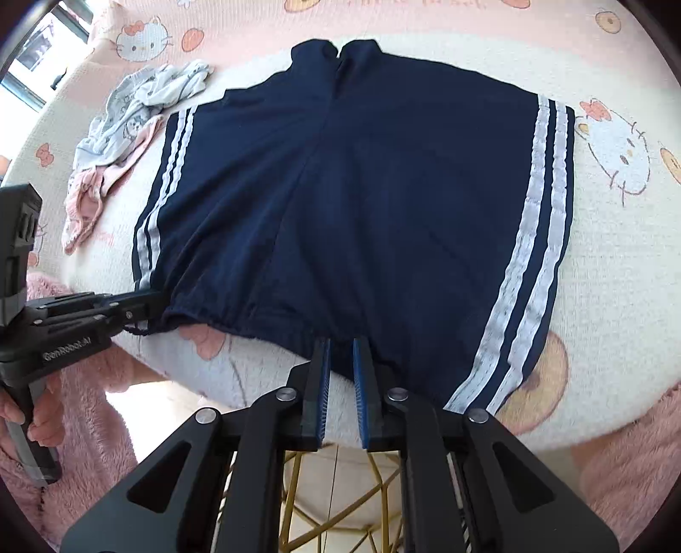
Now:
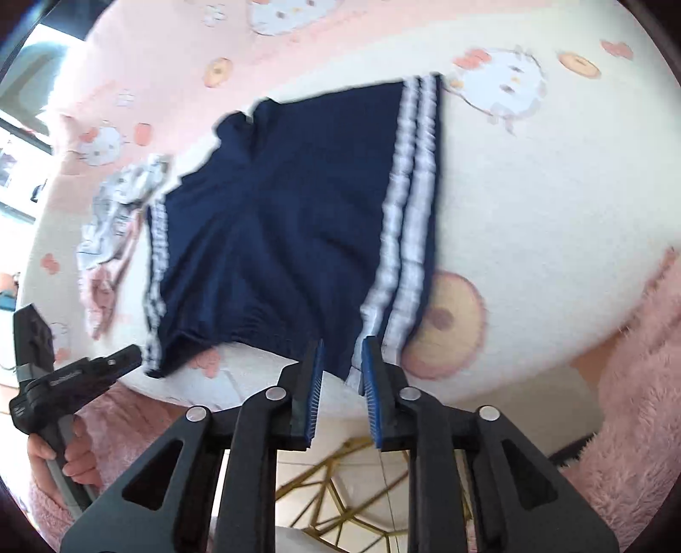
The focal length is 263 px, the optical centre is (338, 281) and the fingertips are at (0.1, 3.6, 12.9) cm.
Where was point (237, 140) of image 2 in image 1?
[321, 68]
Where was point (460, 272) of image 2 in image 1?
[560, 334]
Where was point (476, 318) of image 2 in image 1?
[557, 388]
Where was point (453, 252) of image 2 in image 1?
[560, 310]
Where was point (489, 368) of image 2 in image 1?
[545, 435]
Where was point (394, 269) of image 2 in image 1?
[509, 311]
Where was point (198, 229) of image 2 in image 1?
[238, 157]
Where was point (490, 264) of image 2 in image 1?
[585, 337]
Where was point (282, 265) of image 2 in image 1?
[357, 245]
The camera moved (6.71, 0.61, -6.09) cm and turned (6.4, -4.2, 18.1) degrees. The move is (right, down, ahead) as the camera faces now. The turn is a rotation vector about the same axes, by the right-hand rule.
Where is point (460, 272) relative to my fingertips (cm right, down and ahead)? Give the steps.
Match in image 1: (560, 334)
Lens distortion: too large to triangulate
Depth by eye ≈ 16.4 cm
Right of the camera ≈ 8.2 cm
Down from the camera ≈ -0.6 cm
Offset = (right, down, depth) - fingertips = (8.2, -0.6, 16.4) - (0.1, 3.6, 12.9) = (8.1, -4.2, 3.5) cm
Between the fingers? no
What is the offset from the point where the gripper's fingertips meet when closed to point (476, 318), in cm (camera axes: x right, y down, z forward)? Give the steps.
Match in image 1: (557, 388)
Lens distortion: too large to triangulate
Depth by eye ≈ 15.4 cm
Right of the camera ≈ 9.0 cm
Down from the camera ≈ 2.4 cm
Offset = (right, down, depth) - fingertips = (9.0, 2.4, 15.4) - (0.1, 3.6, 12.9) = (8.9, -1.2, 2.5) cm
Between the fingers? no
